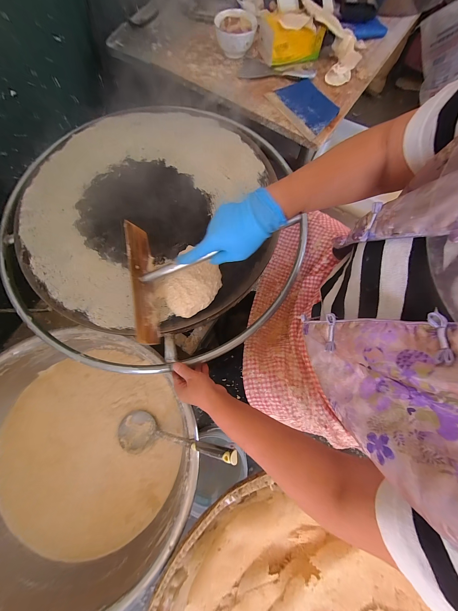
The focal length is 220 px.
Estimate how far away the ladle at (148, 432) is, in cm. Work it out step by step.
Opposite edges: (117, 435), (237, 451)
True size ≈ 28.9 cm
Size in the image = √((237 - 117)² + (451 - 435)²) = 121 px
Depth = focal length · true size / size in the image = 220 · 28.9 / 121 = 52.5 cm
